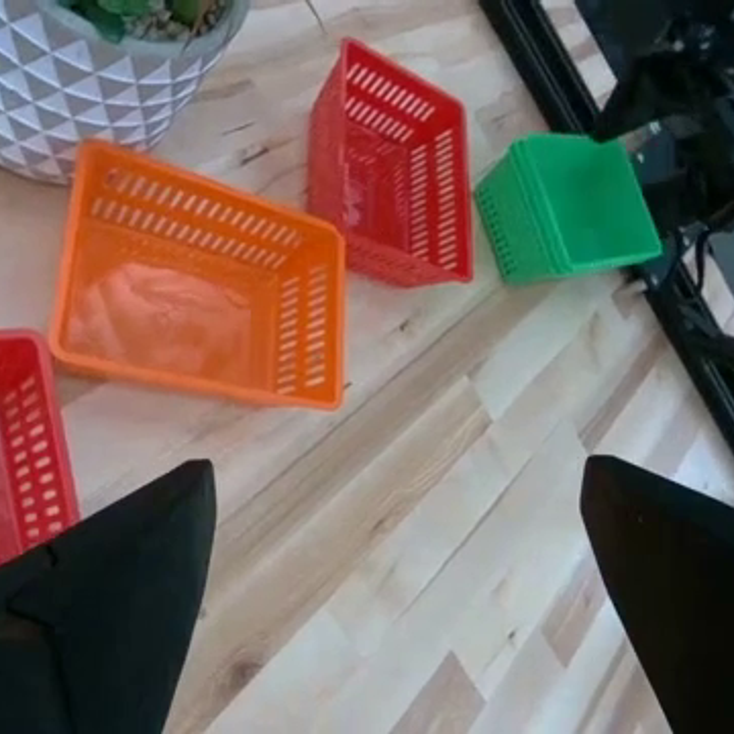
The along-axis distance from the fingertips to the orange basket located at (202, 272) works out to 300 millimeters.
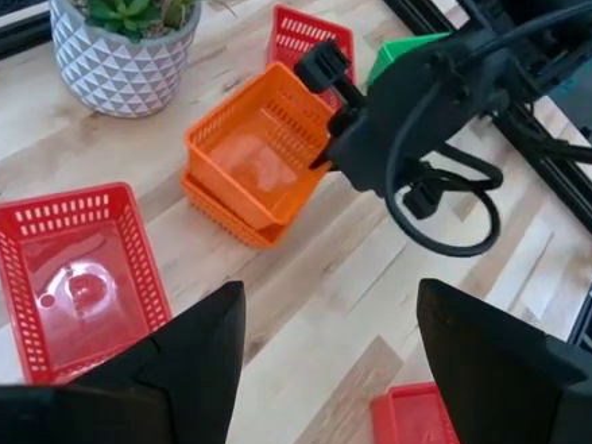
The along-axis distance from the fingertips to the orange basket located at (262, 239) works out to 319 millimeters.
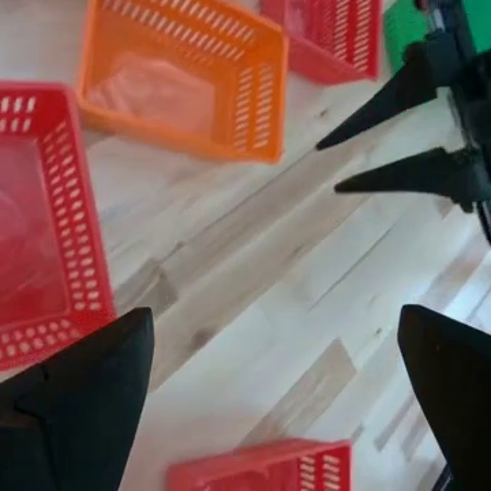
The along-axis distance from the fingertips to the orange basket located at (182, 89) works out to 291 millimeters.
